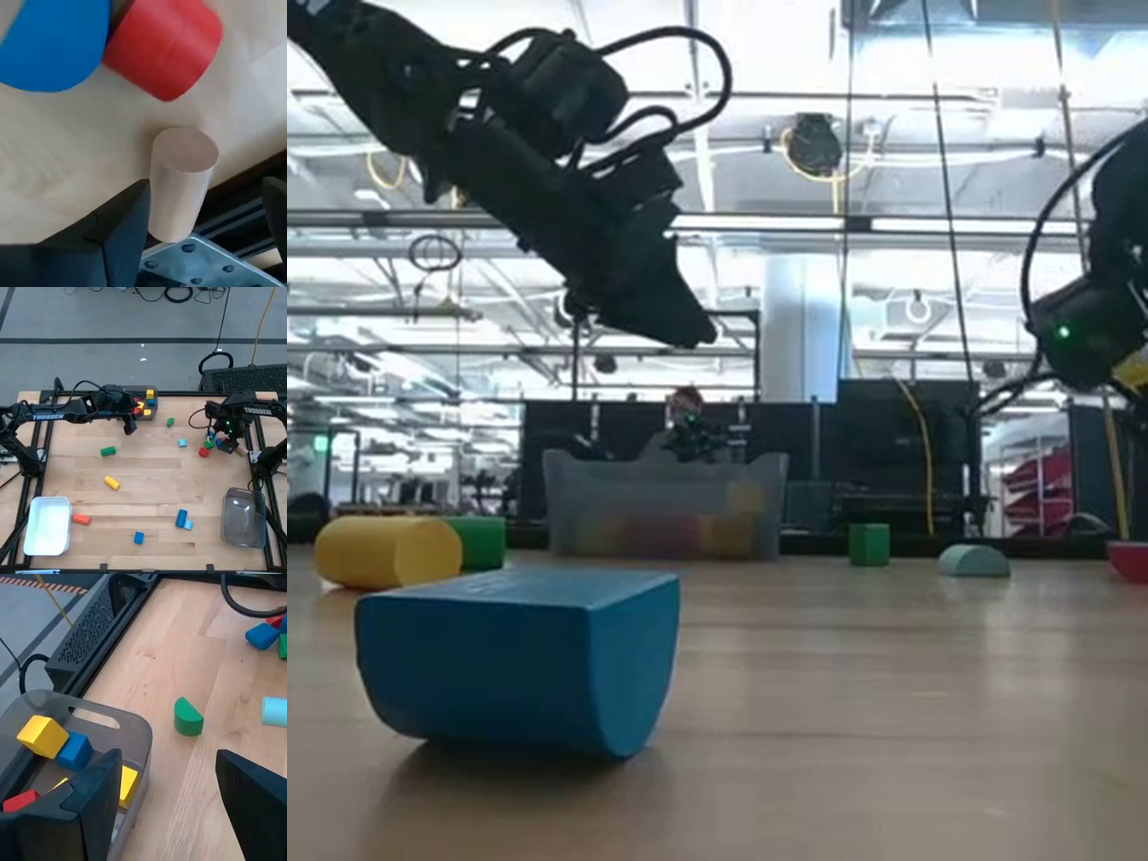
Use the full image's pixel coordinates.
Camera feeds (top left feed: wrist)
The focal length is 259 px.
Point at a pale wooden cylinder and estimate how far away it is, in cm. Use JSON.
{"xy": [180, 183], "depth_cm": 11.3}
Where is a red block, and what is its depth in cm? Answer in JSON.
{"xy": [162, 48], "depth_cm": 7.5}
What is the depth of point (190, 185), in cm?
11.4
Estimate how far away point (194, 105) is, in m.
0.117
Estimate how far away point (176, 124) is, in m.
0.123
